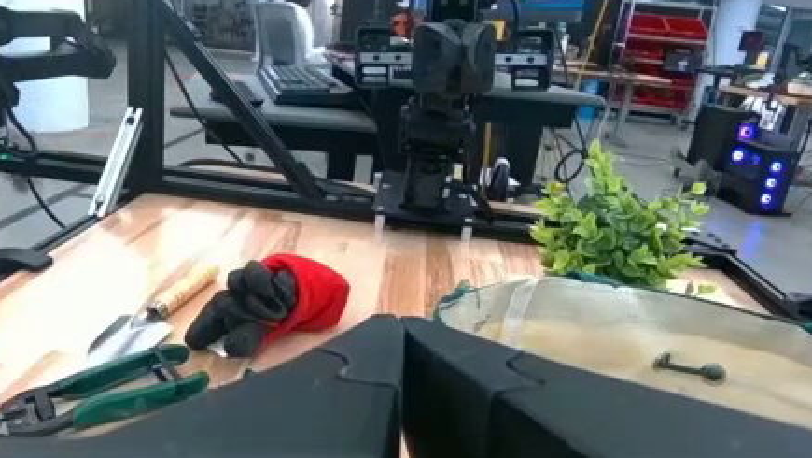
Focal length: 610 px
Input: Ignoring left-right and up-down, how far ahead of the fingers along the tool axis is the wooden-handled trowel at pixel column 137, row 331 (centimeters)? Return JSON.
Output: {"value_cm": 30.9}
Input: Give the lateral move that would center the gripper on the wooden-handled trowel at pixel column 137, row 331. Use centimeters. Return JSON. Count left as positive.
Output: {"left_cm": 16.7}
